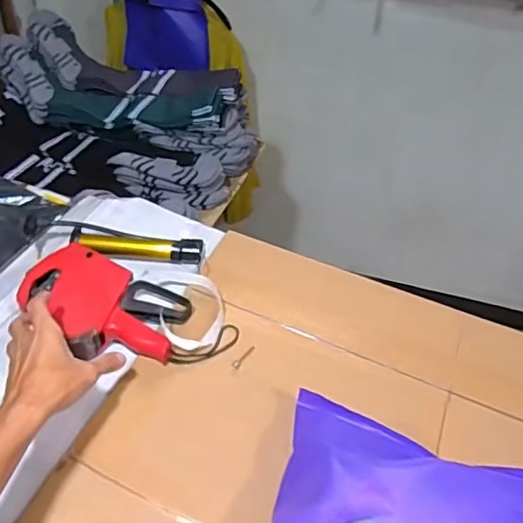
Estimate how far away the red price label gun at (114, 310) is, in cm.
72.0
